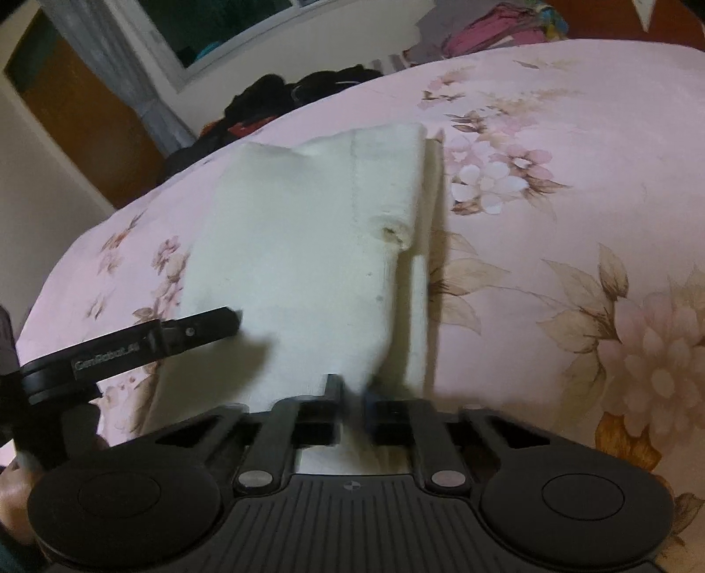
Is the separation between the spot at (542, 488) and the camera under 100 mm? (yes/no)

yes

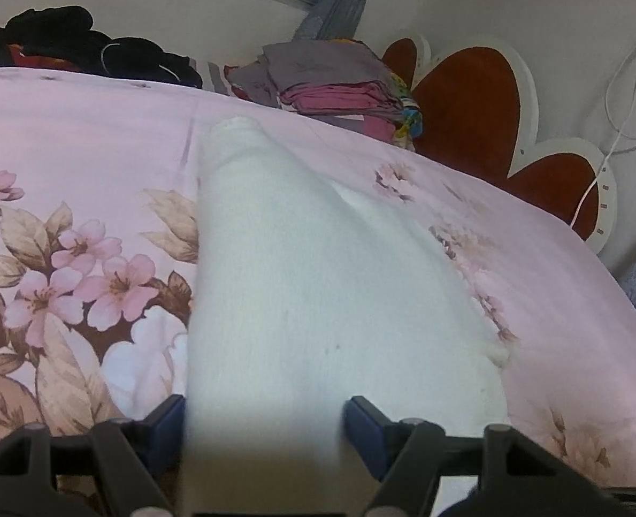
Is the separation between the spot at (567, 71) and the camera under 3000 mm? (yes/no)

yes

